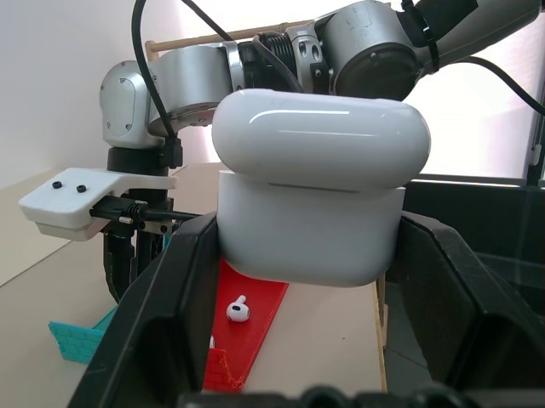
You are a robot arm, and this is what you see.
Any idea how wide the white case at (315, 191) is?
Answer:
I'd estimate 4.8 cm.
